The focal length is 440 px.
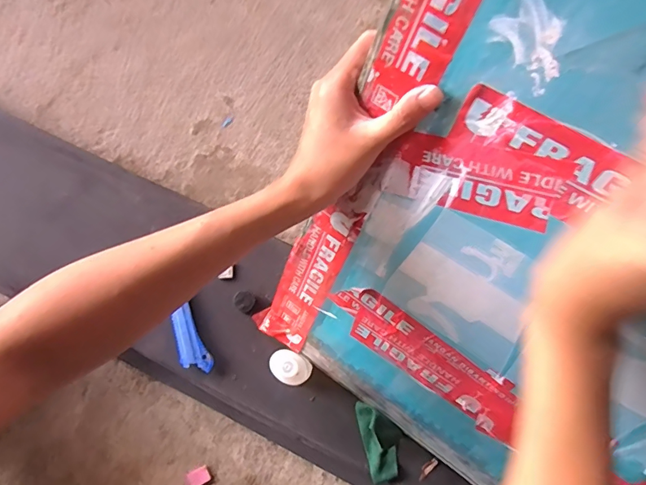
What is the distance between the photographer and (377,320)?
0.394 m

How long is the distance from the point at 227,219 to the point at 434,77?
15.1 centimetres

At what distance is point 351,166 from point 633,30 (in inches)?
6.06

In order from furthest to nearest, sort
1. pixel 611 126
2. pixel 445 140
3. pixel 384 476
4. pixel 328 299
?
1. pixel 384 476
2. pixel 328 299
3. pixel 445 140
4. pixel 611 126

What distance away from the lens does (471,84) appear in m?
0.240

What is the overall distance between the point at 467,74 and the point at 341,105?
7.7cm

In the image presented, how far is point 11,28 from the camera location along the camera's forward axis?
682 mm

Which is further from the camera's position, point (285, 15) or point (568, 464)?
point (285, 15)

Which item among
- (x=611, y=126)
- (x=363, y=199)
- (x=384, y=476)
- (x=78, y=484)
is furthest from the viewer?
(x=78, y=484)

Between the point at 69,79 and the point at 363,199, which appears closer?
the point at 363,199

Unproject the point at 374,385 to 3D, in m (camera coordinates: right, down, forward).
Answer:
(0.054, 0.149, 0.456)

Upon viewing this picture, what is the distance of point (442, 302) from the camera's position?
0.344 meters

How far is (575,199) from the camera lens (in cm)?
24.8

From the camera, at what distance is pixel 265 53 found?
676 mm

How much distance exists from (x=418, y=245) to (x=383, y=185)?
53 millimetres

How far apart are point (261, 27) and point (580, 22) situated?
581 millimetres

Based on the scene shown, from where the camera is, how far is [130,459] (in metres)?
0.536

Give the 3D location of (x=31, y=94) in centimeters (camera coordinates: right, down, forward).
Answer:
(-43.5, -22.1, 65.7)

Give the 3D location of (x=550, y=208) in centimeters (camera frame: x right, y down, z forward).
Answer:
(13.3, -2.0, 25.7)

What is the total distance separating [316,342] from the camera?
46.8cm

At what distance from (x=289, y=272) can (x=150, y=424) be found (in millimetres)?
295

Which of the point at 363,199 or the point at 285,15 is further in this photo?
the point at 285,15

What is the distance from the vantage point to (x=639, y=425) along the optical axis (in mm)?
303
